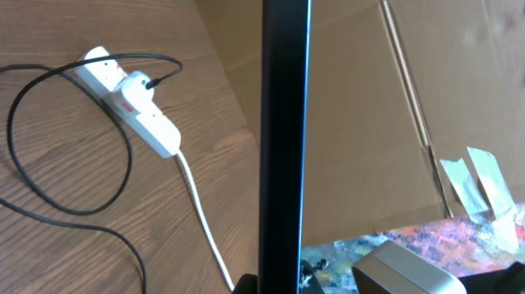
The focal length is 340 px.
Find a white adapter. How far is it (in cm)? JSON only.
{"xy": [120, 89], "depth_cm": 49.7}
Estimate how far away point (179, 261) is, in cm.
57.0
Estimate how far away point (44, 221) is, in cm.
38.6
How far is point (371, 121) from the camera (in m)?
0.911
